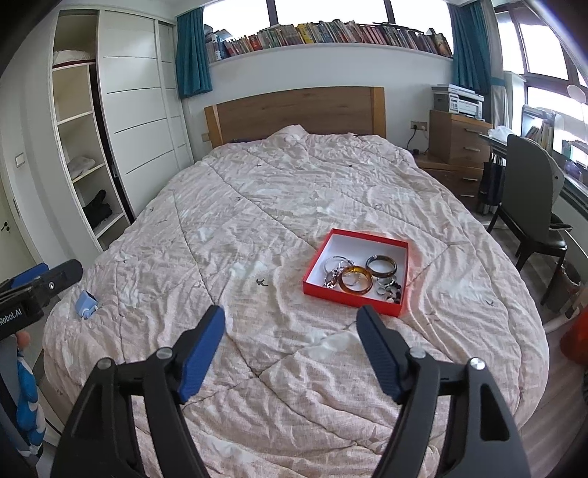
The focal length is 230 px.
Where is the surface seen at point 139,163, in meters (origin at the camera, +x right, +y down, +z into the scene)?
(-1.064, -0.588, 1.241)

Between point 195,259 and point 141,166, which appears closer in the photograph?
point 195,259

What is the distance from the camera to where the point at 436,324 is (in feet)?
1.138

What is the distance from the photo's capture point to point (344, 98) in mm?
1518

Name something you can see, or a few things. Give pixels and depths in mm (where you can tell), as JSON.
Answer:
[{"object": "chair", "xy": [529, 221]}, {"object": "amber bangle", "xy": [355, 280]}, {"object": "dark bangle", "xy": [381, 266]}, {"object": "red box", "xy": [312, 285], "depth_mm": 437}]

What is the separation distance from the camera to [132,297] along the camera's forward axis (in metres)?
0.501

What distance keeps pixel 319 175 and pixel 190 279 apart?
759mm

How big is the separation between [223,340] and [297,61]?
2.015 meters

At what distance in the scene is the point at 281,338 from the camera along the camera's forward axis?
38.1 cm

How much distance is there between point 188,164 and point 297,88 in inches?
48.19

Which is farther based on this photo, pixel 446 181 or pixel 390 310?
pixel 446 181

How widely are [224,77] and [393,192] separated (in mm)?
1783

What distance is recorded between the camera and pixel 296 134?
4.714 ft

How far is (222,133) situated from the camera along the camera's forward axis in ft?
5.920

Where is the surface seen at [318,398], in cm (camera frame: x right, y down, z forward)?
(4.0, 22.4, 28.0)

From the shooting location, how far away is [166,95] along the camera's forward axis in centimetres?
138.7

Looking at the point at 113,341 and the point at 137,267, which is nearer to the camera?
the point at 113,341

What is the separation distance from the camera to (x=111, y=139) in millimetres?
947
